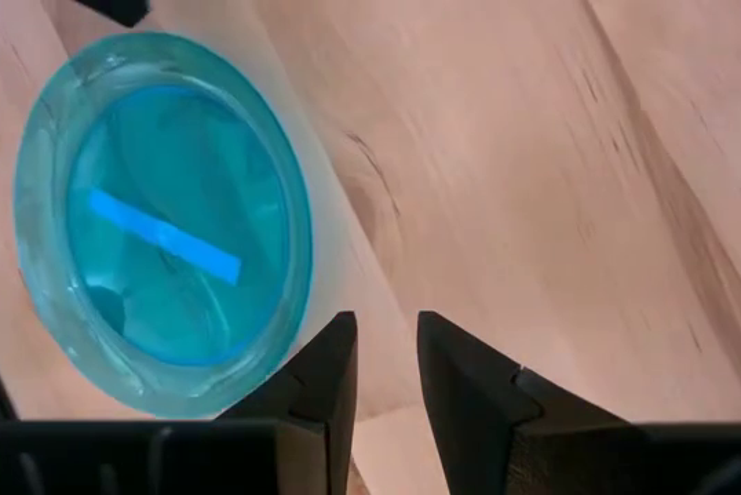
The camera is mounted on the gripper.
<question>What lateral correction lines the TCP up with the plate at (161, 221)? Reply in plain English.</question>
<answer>Should be 3.6 inches left.</answer>
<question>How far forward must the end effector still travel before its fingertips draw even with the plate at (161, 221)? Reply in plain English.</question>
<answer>Approximately 3.4 inches.</answer>
